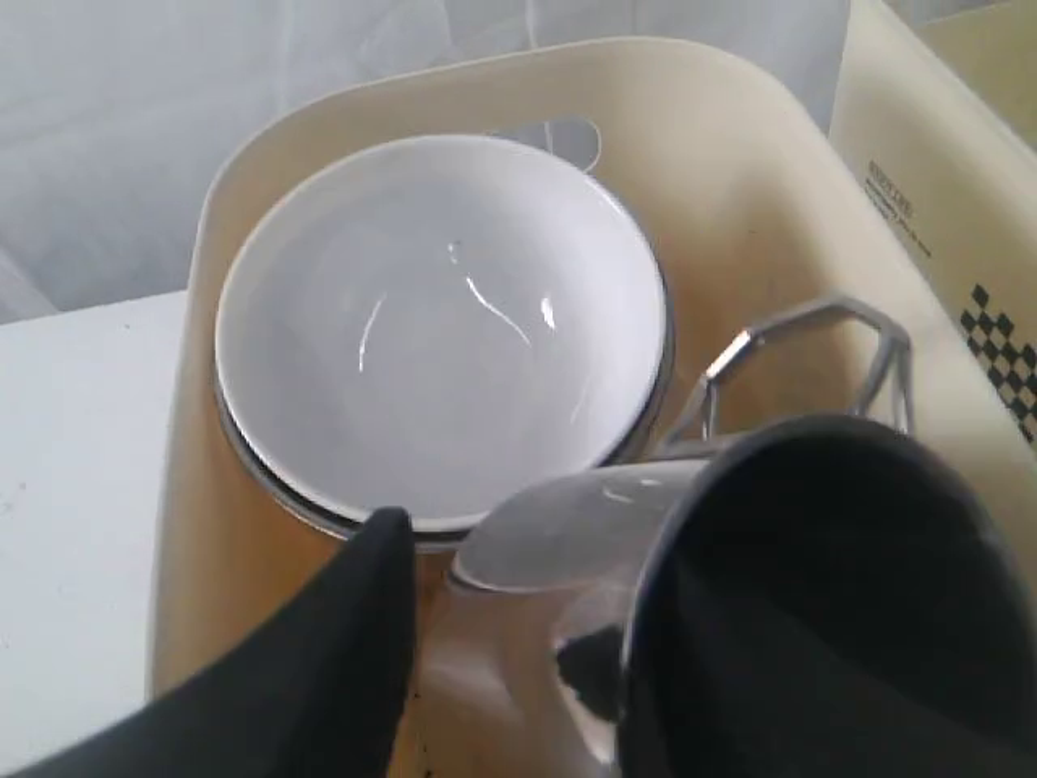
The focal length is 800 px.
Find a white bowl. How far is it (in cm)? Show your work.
Location: (441, 316)
Edge pixels: (233, 430), (638, 228)
Size in pixels = √((638 - 233)² + (430 - 228)²) = 453 px
Actual size ≈ 11.0 cm
Distance from the camera = focal length × actual size / size in pixels = 800 × 11.0 / 453 = 19.4 cm
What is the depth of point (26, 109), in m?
0.39
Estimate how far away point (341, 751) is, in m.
0.08
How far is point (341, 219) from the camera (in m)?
0.21
